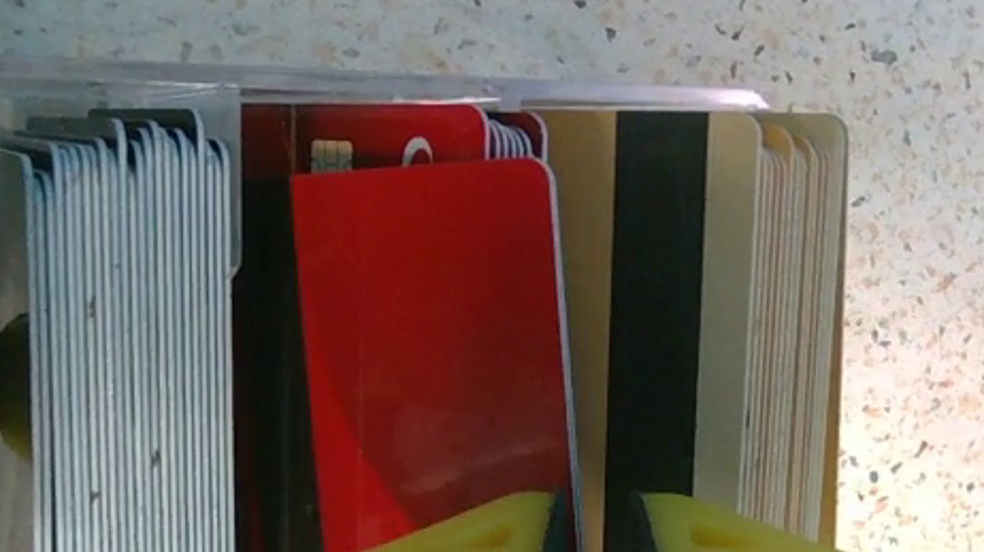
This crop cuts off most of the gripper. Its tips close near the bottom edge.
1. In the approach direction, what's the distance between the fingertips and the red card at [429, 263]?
0.7 inches
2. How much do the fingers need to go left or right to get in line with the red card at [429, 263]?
left by 0.8 inches
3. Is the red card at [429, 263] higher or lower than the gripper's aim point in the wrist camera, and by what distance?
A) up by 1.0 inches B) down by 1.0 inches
A) up by 1.0 inches
